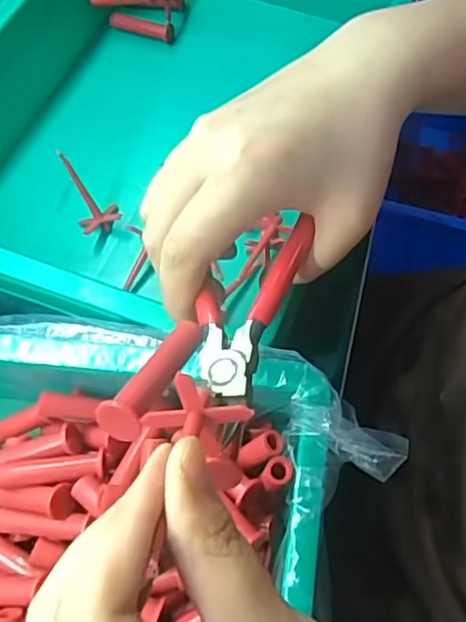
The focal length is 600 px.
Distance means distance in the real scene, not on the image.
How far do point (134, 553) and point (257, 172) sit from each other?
134mm

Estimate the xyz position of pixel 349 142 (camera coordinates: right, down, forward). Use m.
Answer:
(0.049, -0.069, 0.233)

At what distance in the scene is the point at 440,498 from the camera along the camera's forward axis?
1.251 feet

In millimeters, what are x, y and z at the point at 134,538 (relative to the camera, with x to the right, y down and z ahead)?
(-22, 57, 164)

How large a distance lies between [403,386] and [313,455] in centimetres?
22.0

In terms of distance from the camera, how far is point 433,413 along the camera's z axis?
416mm

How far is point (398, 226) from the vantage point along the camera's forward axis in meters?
0.867

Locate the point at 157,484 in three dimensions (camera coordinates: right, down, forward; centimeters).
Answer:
(-1.8, 4.6, 17.4)

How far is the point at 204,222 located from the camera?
0.232 m

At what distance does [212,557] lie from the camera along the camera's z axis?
168 mm

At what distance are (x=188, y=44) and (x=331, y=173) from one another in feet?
1.066

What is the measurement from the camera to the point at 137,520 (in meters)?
0.167

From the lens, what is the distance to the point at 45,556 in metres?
0.324

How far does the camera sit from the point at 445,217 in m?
0.845

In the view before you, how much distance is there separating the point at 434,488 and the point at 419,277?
22.2 centimetres

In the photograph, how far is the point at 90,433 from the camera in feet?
1.117
